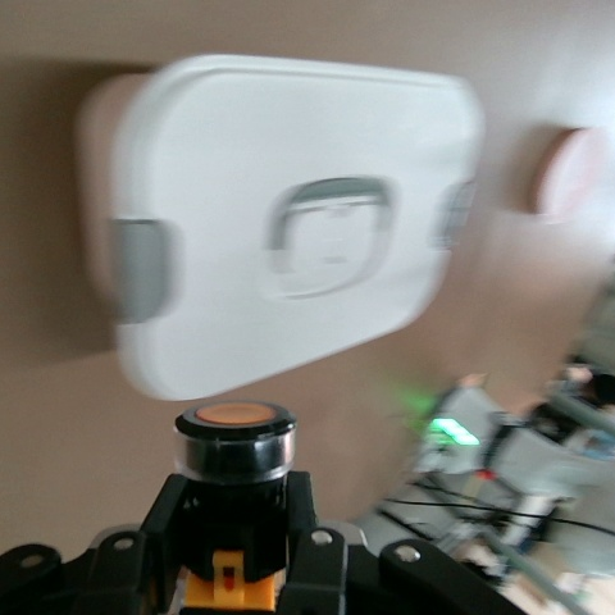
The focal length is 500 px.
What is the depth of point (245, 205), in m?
0.319
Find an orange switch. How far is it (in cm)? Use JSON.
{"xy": [233, 442], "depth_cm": 13.3}
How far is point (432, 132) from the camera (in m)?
0.403
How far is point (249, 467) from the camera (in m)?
0.133
